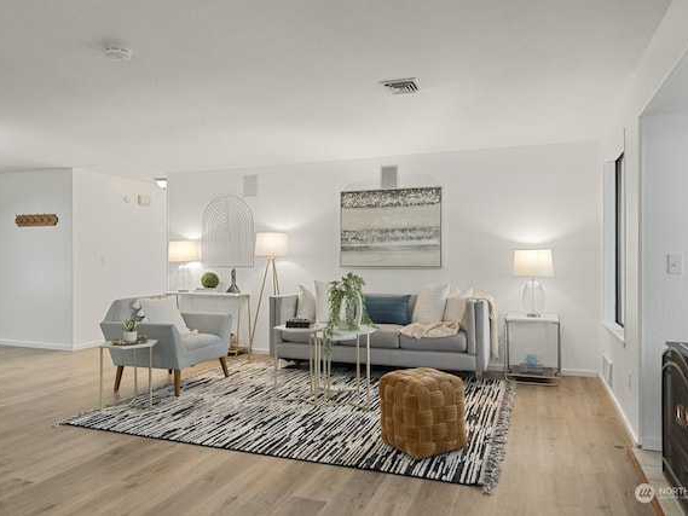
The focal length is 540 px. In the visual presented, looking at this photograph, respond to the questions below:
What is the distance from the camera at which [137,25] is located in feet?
9.26

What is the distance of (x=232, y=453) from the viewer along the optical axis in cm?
333

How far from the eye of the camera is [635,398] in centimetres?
342

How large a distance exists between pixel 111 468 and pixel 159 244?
5872mm

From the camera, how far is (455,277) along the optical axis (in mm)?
5997

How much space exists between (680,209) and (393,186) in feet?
11.4

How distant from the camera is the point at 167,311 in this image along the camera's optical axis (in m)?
5.10

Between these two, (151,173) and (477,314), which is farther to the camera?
(151,173)

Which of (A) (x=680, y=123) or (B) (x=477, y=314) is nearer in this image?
(A) (x=680, y=123)

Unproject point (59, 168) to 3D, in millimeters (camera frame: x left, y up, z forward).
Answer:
(3741, 1178, 7113)

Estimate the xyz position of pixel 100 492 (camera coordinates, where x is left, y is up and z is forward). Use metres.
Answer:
(1.25, -1.20, 2.77)

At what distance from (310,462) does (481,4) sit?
8.64 ft

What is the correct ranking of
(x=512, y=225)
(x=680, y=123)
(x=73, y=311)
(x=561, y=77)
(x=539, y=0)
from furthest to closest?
1. (x=73, y=311)
2. (x=512, y=225)
3. (x=561, y=77)
4. (x=680, y=123)
5. (x=539, y=0)

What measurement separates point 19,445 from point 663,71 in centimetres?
434

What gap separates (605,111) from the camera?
4.42 meters

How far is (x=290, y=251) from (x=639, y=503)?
4.81m

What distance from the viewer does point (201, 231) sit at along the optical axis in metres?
7.22

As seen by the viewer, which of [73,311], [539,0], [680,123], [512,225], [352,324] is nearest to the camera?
[539,0]

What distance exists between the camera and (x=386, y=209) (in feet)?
20.5

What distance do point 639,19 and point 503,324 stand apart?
140 inches

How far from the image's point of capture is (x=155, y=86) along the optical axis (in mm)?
3772

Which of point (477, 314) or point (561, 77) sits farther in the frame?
point (477, 314)

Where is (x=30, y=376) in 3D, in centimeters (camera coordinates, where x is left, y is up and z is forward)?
(320, -121, 552)
